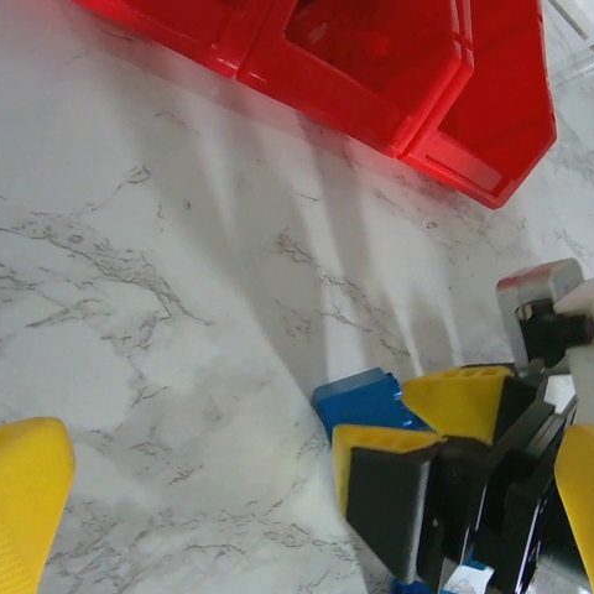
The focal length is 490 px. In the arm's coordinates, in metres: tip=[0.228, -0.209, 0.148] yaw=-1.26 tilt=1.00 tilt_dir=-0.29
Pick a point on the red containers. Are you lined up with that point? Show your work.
Red containers: at (385, 74)
Spot straight below the gripper: (94, 428)
Gap right in the image ≈ 0.150 m
Gap up in the image ≈ 0.227 m
Image right, in the arm's axes = (cos(yaw), sin(yaw)) = (cos(-1.26), sin(-1.26)) = (0.306, -0.952)
Image up, in the arm's axes = (-sin(yaw), cos(yaw)) = (0.952, 0.306)
Move = gap right × image right + gap up × image up = 0.150 × (0.306, -0.952) + 0.227 × (0.952, 0.306) = (0.262, -0.073) m
Target = tip + move = (0.228, -0.209) + (0.262, -0.073) = (0.490, -0.282) m
Distance to move = √(0.262² + (-0.073)²) = 0.272 m
Lined up (within 0.02 m)? 0.272 ≥ 0.02, so no
